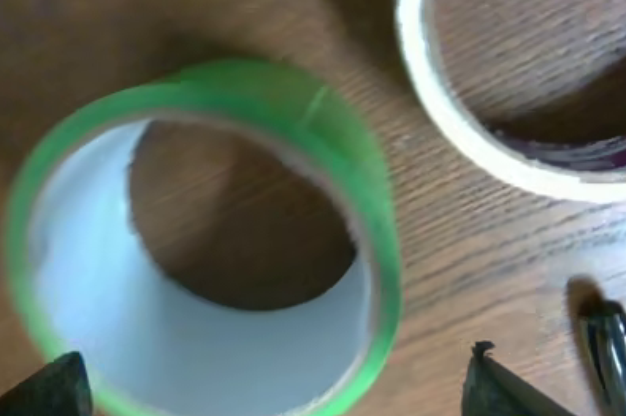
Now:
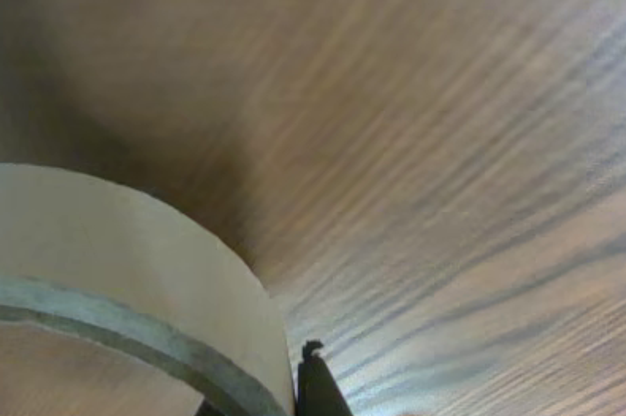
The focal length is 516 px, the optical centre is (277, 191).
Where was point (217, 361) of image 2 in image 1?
moved
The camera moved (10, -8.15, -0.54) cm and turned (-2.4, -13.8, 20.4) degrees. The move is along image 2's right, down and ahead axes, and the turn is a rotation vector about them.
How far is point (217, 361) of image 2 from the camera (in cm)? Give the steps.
In image 1: it moved, so can't triangulate
Depth ≈ 6.7 cm
